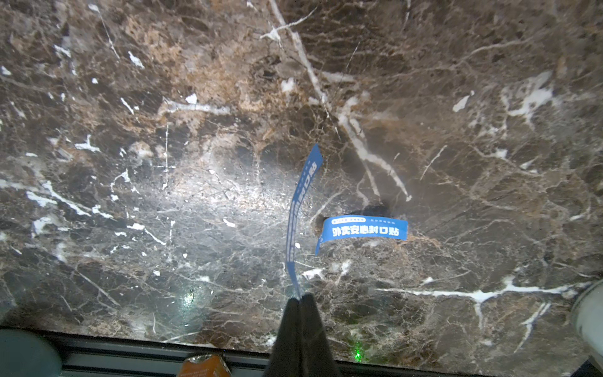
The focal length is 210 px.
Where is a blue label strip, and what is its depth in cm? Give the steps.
Pixel: (348, 225)
Opposite edges: (320, 236), (407, 222)
Span in pixels = sqrt((407 - 320)^2 + (236 - 222)^2) = 88 px
Actual span ≈ 6.4 cm
Distance = focal length * actual span / span in pixels = 210 * 6.4 / 88 = 15.3 cm
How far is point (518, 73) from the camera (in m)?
0.131
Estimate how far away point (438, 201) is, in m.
0.162
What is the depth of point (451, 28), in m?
0.122
